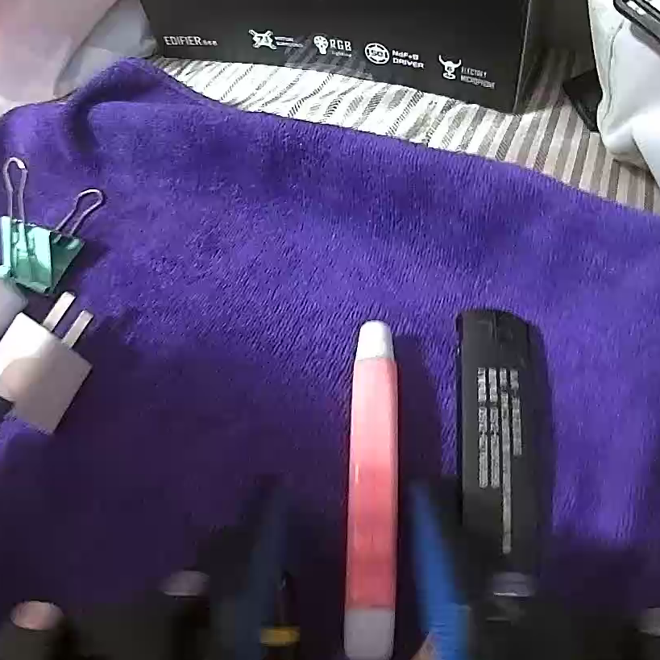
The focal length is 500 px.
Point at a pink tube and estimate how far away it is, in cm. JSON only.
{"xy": [371, 486], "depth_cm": 11.6}
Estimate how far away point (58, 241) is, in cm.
16.7
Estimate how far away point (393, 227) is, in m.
0.15
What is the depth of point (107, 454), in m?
0.14
